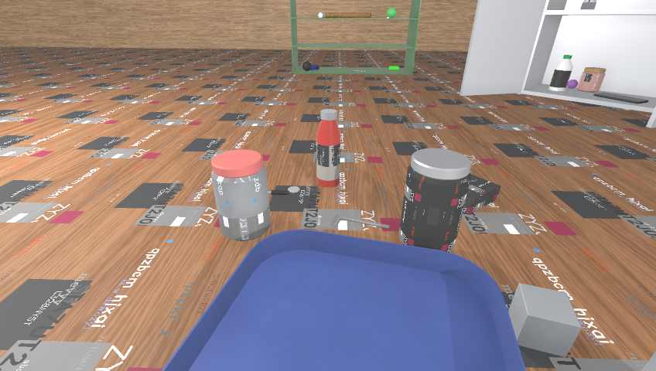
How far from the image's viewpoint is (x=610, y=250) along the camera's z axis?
46.1cm

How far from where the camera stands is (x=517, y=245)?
0.47 metres

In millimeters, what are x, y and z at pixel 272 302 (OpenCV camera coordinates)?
(-64, 135, 368)

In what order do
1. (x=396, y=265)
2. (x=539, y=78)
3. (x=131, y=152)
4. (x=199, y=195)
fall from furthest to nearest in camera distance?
1. (x=539, y=78)
2. (x=131, y=152)
3. (x=199, y=195)
4. (x=396, y=265)

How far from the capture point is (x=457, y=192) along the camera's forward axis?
15.57 inches

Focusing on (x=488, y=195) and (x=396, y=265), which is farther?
(x=488, y=195)

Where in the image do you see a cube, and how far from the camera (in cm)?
[544, 319], 30.2 cm

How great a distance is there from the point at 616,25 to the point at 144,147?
5.997 ft

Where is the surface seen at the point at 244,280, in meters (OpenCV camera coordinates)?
(-0.102, 0.116, 0.391)

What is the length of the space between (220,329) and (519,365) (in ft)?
0.93

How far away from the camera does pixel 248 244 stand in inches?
18.38

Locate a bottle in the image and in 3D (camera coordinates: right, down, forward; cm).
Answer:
[328,149], at (0.1, -6.6, 58.9)

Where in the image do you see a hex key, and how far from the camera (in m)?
(360, 222), 0.515 m

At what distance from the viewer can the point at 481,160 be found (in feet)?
2.47

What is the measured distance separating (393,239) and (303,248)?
0.14 metres

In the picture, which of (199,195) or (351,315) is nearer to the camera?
(351,315)

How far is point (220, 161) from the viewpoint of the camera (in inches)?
17.21

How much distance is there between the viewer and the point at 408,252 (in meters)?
0.41

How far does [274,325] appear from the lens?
34.0 centimetres

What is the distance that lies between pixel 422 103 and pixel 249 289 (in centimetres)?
107.6

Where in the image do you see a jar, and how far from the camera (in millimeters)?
(434, 199), 399 millimeters
